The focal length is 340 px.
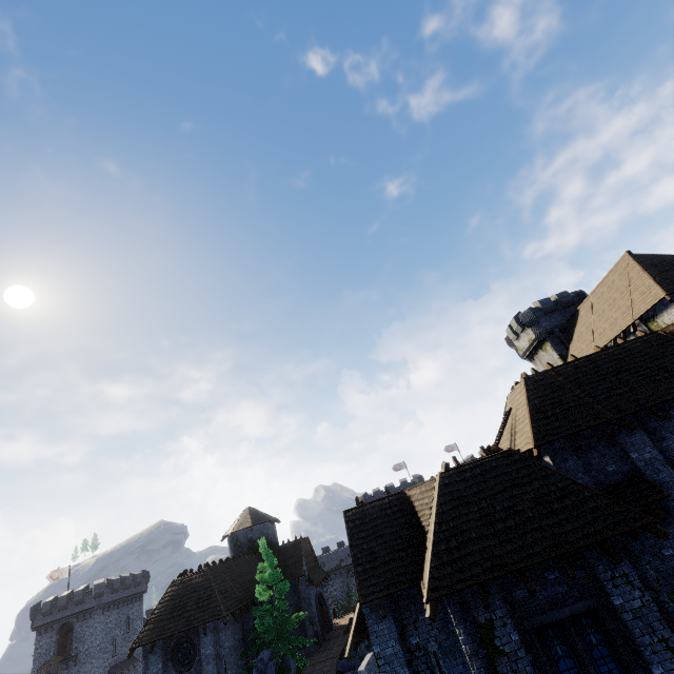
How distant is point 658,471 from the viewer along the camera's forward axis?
1314 cm

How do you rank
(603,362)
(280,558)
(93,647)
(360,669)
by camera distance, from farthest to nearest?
1. (93,647)
2. (280,558)
3. (360,669)
4. (603,362)

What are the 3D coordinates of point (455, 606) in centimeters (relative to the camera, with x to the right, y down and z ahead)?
(360, 817, 1023)

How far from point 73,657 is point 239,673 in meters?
43.2

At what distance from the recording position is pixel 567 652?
9.45m

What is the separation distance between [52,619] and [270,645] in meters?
47.9

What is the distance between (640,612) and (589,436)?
21.1 feet

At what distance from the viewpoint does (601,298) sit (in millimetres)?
30578

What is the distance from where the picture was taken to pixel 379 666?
12.0 meters

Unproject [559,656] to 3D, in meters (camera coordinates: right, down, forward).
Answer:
(6.24, 8.95, 9.44)

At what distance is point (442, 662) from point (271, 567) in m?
19.4

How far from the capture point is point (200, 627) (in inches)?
928

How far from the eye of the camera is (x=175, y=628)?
933 inches

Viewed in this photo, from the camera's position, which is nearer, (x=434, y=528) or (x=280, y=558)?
(x=434, y=528)

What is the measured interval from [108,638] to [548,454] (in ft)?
222

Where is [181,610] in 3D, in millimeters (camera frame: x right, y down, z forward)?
(-11336, 19944, 24594)

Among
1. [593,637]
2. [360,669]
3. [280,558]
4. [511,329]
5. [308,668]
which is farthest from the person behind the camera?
[511,329]

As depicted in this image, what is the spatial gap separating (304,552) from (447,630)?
28617 millimetres

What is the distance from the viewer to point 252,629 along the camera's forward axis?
27031 millimetres

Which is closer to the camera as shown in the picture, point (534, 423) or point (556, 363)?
point (534, 423)

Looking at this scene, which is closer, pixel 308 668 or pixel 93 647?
pixel 308 668

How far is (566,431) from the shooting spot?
555 inches

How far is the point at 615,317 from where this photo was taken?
90.7 ft
